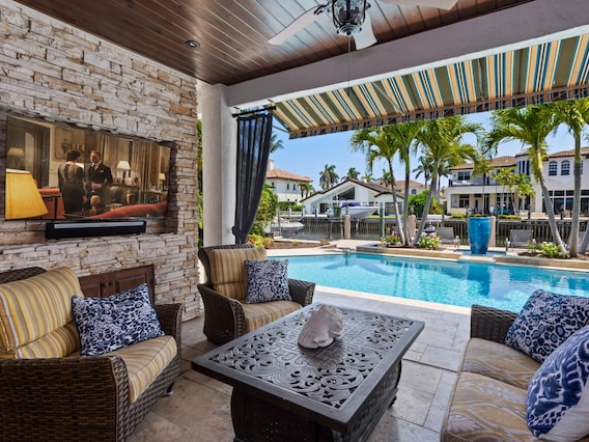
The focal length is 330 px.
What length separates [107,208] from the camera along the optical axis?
356 centimetres

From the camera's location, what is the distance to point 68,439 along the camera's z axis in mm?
1774

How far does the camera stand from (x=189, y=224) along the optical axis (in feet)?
14.4

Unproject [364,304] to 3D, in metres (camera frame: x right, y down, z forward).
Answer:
(1.02, 1.22, 4.75)

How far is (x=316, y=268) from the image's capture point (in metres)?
8.87

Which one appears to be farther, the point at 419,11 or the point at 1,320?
the point at 419,11

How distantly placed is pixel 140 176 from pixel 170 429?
2.73 m

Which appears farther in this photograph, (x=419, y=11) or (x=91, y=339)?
(x=419, y=11)

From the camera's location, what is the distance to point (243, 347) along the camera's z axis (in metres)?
2.10

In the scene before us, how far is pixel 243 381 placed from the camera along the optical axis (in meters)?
1.69

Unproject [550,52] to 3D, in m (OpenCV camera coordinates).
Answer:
(2.43, -1.60, 3.04)

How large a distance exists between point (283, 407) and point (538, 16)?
3.52m

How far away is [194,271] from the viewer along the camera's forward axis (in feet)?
14.7

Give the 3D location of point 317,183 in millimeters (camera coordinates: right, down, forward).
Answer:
(3131, -5018, 43421)

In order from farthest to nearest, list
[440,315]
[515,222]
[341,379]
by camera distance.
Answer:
[515,222] → [440,315] → [341,379]

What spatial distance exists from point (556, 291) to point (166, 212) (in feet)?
23.6

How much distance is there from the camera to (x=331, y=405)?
1.49m

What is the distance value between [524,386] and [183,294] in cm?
370

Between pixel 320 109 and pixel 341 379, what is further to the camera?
pixel 320 109

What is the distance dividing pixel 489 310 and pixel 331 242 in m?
10.3

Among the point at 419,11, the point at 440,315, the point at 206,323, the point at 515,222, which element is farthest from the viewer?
the point at 515,222

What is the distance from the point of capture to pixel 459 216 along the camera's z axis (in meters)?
17.0

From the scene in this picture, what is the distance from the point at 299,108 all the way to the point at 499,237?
10368 mm
